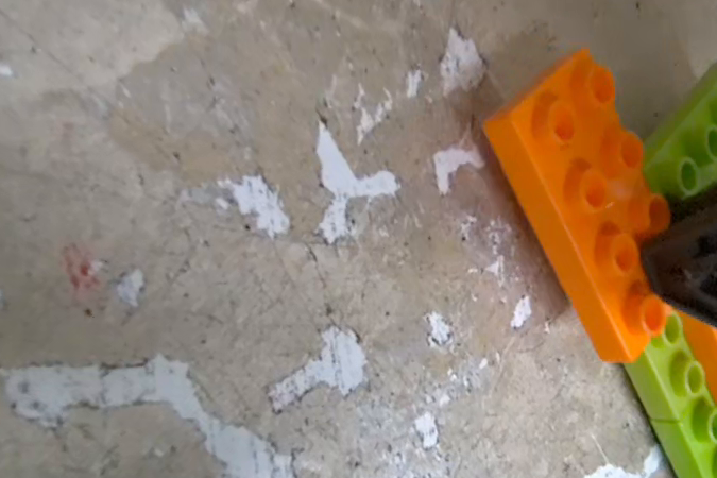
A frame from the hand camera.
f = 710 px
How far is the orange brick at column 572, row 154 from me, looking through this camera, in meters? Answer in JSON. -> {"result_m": 0.164}
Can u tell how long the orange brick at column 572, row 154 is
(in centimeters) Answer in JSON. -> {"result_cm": 6.2}
